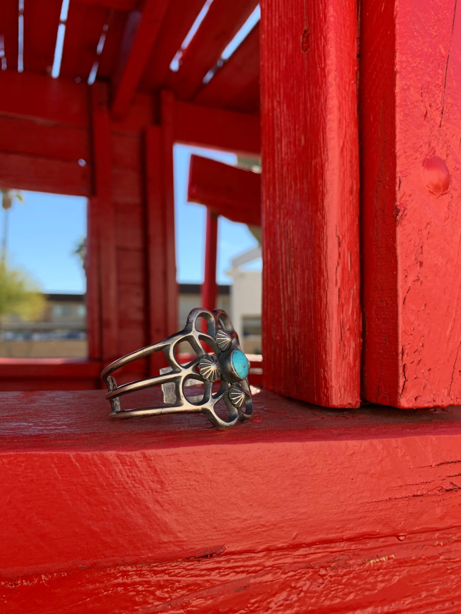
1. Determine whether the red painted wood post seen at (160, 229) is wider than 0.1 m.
nope
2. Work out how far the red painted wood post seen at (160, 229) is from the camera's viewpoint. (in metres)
The distance between the lens and the red painted wood post seen at (160, 229) is 1.96 m.
